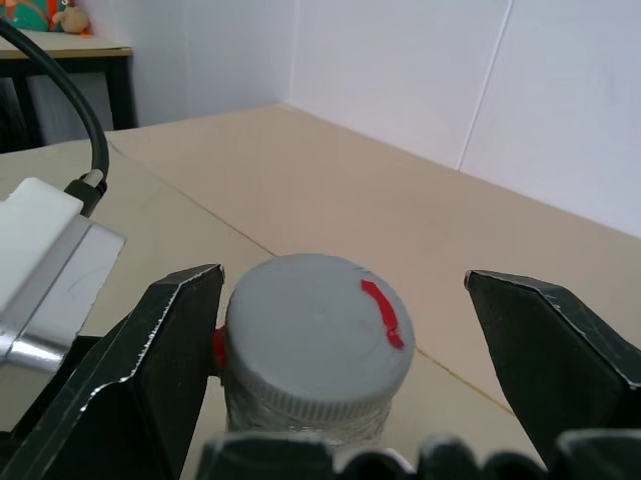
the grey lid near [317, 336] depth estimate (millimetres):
80
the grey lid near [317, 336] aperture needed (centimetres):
4.0
